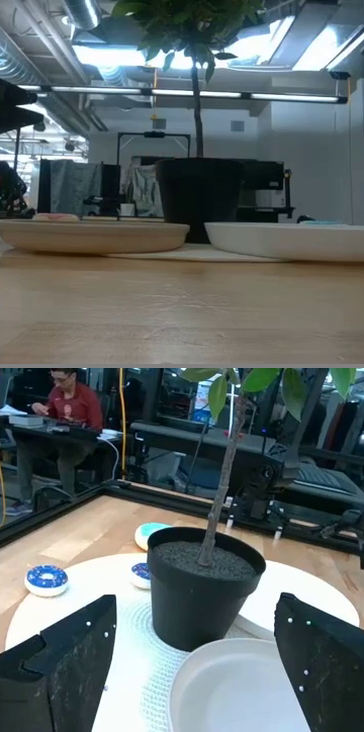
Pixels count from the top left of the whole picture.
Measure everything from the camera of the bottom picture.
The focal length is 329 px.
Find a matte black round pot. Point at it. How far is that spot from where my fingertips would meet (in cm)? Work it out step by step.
Where the fingertips would meet: at (198, 611), depth ≈ 11.0 cm
Matte black round pot: at (204, 585), depth ≈ 28.8 cm
Ahead = object depth − fingertip depth = 28.8 − 11.0 = 17.8 cm
Right of the fingertips ≈ 2.2 cm
Down from the fingertips ≈ 0.8 cm
Total distance = √(ahead² + right² + down²) = √(17.8² + 2.2² + 0.8²) = 18.0 cm
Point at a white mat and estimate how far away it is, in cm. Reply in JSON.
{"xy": [136, 632], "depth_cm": 35.5}
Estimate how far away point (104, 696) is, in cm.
27.3
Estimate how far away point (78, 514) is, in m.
0.645
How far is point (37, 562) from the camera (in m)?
0.457
